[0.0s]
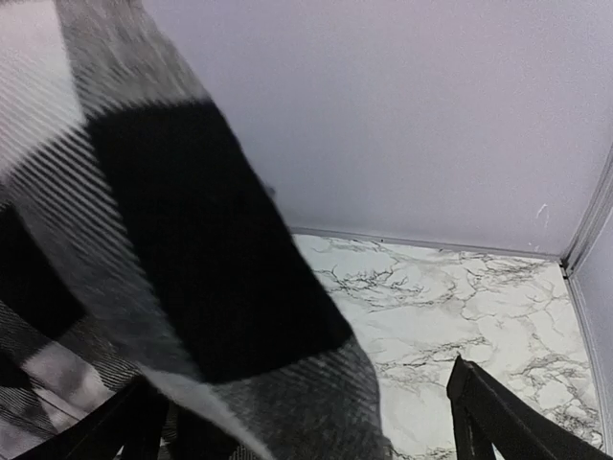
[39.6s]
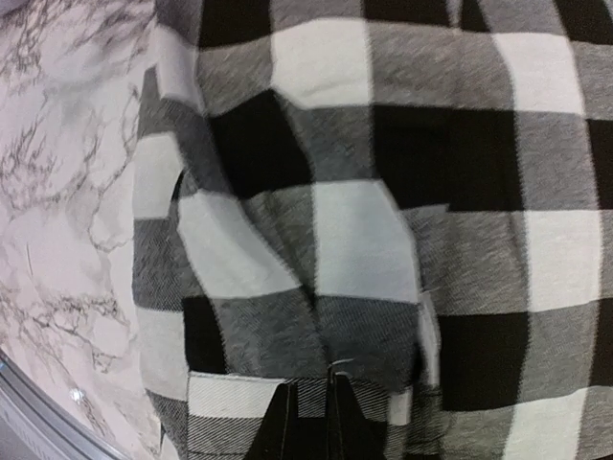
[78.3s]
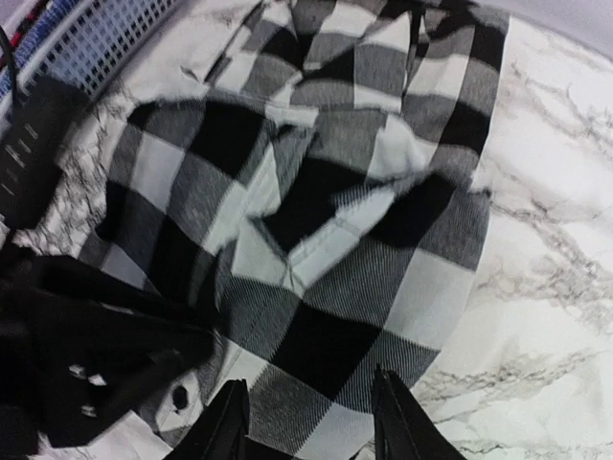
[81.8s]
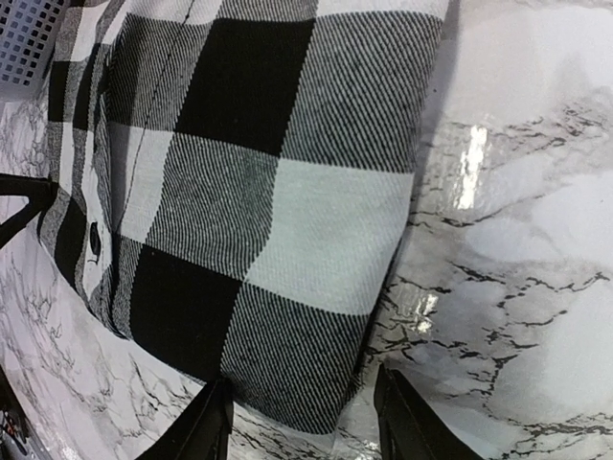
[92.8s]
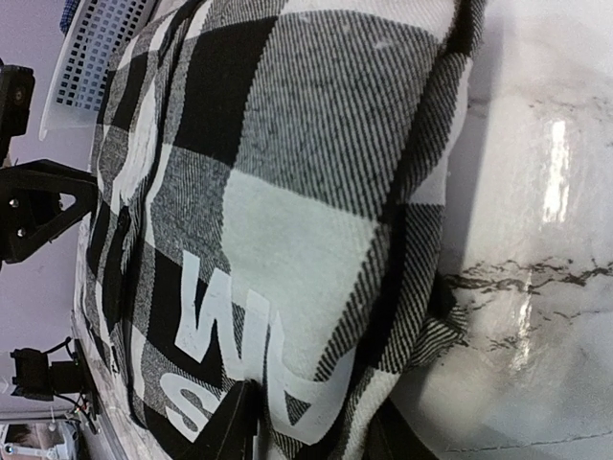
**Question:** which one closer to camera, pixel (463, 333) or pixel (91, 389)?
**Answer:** pixel (463, 333)

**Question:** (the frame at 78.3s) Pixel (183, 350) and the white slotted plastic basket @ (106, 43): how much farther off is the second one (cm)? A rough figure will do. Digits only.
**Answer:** 12

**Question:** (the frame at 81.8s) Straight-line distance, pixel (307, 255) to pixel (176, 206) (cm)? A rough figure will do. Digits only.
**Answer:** 5

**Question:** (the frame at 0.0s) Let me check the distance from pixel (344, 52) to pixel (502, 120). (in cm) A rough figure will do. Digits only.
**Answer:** 24

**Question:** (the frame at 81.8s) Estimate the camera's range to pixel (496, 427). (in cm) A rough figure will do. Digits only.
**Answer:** 8

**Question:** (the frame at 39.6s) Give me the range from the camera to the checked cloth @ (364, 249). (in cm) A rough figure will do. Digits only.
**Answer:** 11

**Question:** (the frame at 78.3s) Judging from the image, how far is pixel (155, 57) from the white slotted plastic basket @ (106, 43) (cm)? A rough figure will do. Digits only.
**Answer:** 6

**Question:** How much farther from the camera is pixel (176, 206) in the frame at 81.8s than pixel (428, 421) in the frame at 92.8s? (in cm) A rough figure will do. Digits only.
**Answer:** 3

